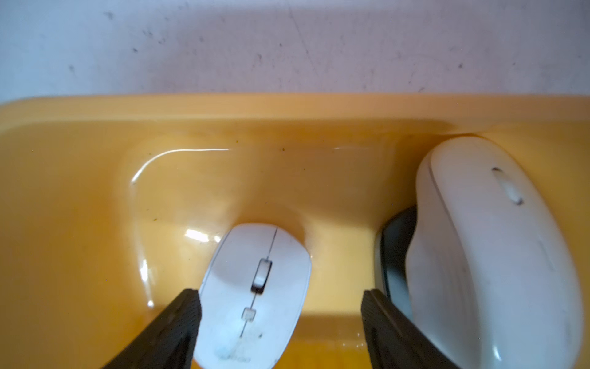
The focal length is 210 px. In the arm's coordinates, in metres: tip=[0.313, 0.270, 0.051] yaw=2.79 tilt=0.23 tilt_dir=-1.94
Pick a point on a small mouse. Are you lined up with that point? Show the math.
Small mouse: at (256, 287)
Going straight down, the gripper lands at: (290, 278)
Error right in the picture ~ -0.018 m
Error up in the picture ~ -0.003 m
Picture right, in the arm's axes = (cos(yaw), sin(yaw)) = (cos(2.79), sin(2.79)) = (-0.939, 0.344)
Picture up, in the arm's axes = (-sin(yaw), cos(yaw)) = (-0.344, -0.939)
Move = error right * picture right + error up * picture up = -0.018 * (-0.939, 0.344) + (-0.003) * (-0.344, -0.939) = (0.018, -0.003) m
Goal = tip + move = (0.313, 0.270) + (0.018, -0.003) = (0.331, 0.267) m
Distance to move = sqrt(0.018**2 + (-0.003)**2) = 0.018 m
Lined up (within 0.02 m)? 0.018 < 0.02, so yes
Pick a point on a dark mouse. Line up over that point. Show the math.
Dark mouse: at (394, 255)
Going straight down, the gripper lands at: (290, 278)
Error right in the picture ~ 0.058 m
Error up in the picture ~ 0.010 m
Picture right, in the arm's axes = (cos(yaw), sin(yaw)) = (cos(2.79), sin(2.79)) = (-0.939, 0.344)
Picture up, in the arm's axes = (-sin(yaw), cos(yaw)) = (-0.344, -0.939)
Move = error right * picture right + error up * picture up = 0.058 * (-0.939, 0.344) + 0.010 * (-0.344, -0.939) = (-0.058, 0.011) m
Goal = tip + move = (0.313, 0.270) + (-0.058, 0.011) = (0.255, 0.281) m
Distance to move = sqrt((-0.058)**2 + 0.011**2) = 0.059 m
Lined up before moving (within 0.02 m)? 0.059 >= 0.02, so no
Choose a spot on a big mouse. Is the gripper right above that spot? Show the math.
Big mouse: at (478, 255)
Going straight down, the gripper lands at: (290, 278)
Error right in the picture ~ 0.071 m
Error up in the picture ~ 0.029 m
Picture right, in the arm's axes = (cos(yaw), sin(yaw)) = (cos(2.79), sin(2.79)) = (-0.939, 0.344)
Picture up, in the arm's axes = (-sin(yaw), cos(yaw)) = (-0.344, -0.939)
Move = error right * picture right + error up * picture up = 0.071 * (-0.939, 0.344) + 0.029 * (-0.344, -0.939) = (-0.077, -0.003) m
Goal = tip + move = (0.313, 0.270) + (-0.077, -0.003) = (0.236, 0.267) m
Distance to move = sqrt((-0.077)**2 + (-0.003)**2) = 0.077 m
Lined up (within 0.02 m)? 0.077 >= 0.02, so no
